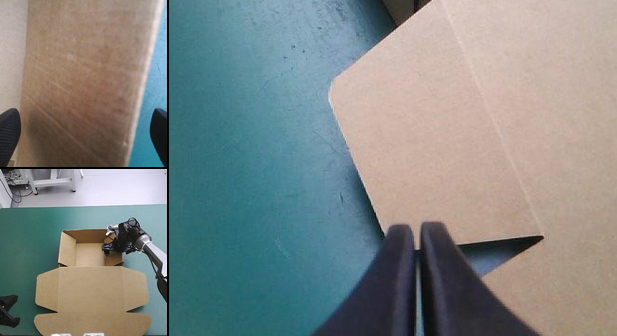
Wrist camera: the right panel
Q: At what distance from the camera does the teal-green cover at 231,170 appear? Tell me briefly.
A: 36.5 cm or so.
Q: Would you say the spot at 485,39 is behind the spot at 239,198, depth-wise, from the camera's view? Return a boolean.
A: False
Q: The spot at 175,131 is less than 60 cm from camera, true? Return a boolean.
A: True
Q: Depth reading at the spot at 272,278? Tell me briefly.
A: Around 33.5 cm.
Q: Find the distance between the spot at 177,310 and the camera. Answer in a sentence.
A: The depth is 32.7 cm.
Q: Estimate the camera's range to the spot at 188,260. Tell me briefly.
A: About 34.0 cm from the camera.
